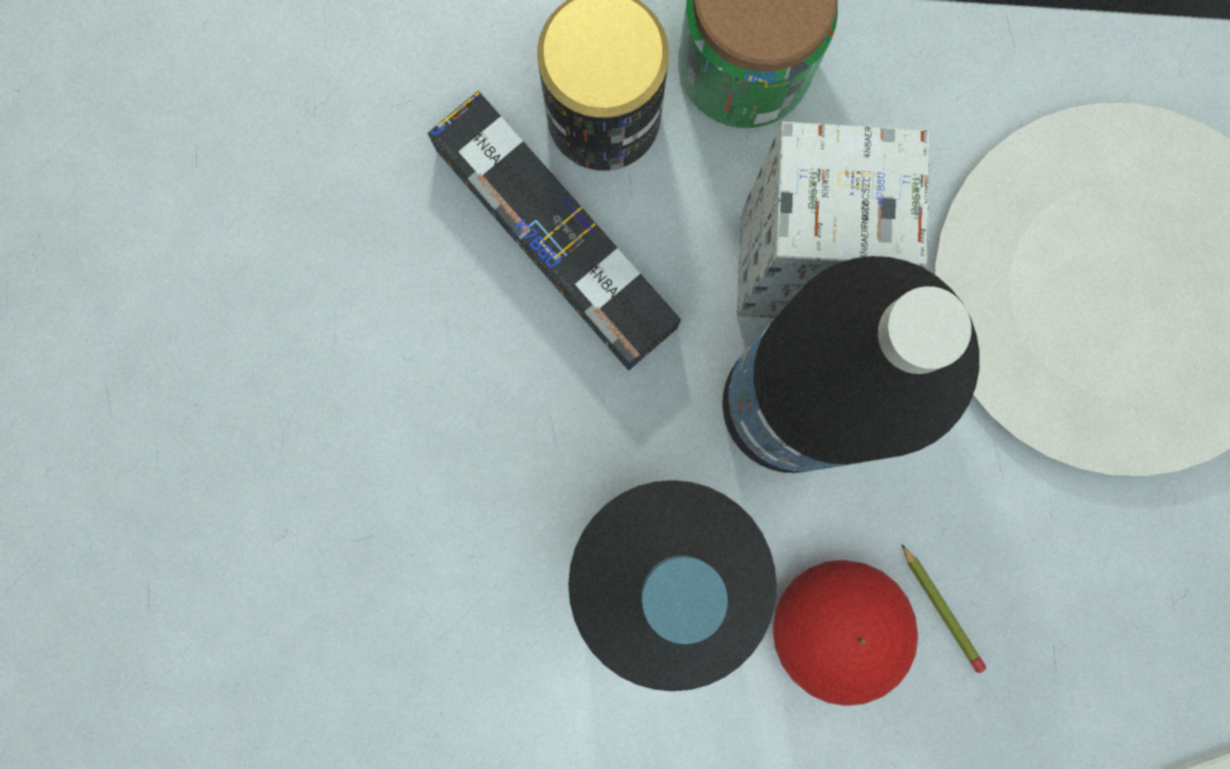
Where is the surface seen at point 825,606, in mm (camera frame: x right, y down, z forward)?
(119, 125, 632)

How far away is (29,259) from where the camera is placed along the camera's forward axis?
0.723 m

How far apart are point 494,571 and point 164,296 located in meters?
0.275

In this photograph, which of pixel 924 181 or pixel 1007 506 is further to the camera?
pixel 1007 506

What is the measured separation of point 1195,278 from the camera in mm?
721

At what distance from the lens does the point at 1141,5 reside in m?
1.393

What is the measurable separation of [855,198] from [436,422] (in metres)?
0.305

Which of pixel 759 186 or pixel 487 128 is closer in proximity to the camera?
pixel 759 186

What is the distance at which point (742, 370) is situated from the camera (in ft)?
2.019

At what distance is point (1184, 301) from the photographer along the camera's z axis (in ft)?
2.361

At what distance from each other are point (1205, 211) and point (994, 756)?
37.2cm

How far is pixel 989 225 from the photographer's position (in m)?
0.717

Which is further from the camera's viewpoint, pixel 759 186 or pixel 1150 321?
pixel 1150 321

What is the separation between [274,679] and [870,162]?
46.7 centimetres

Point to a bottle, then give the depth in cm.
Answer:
(672, 585), 39.6 cm

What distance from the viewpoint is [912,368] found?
411 millimetres

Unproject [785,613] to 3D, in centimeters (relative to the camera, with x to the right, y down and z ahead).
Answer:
(9.8, 13.2, 64.8)

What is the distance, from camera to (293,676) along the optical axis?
2.283 feet
